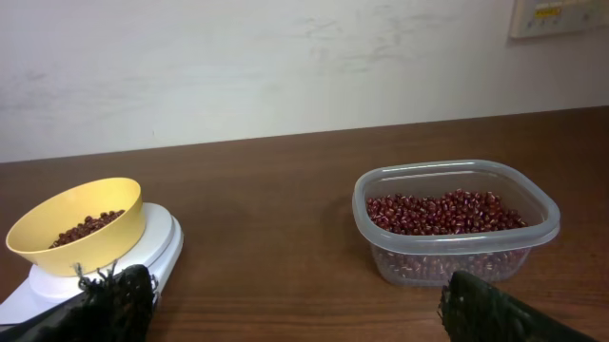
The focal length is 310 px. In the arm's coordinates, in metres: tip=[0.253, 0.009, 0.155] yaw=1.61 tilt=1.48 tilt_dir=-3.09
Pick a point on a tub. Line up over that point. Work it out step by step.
Tub: pixel (447, 170)
Going straight down, the gripper lands: below the image
Error right in the image ≈ 0.140 m
Error up in the image ≈ 0.216 m
Image right, in the arm's axes = (cos(yaw), sin(yaw)) = (cos(1.61), sin(1.61)) = (-0.039, 0.999)
Image up, in the arm's axes = (-sin(yaw), cos(yaw)) = (-0.999, -0.039)
Move = error right × image right + error up × image up = 0.140 × (-0.039, 0.999) + 0.216 × (-0.999, -0.039) = (-0.221, 0.131) m
New position = tip + move = (0.253, 0.009) + (-0.221, 0.131) = (0.032, 0.140) m
Distance to move = √((-0.221)² + 0.131²) = 0.257 m
Already lined up (within 0.02 m)? 0.257 ≥ 0.02, so no
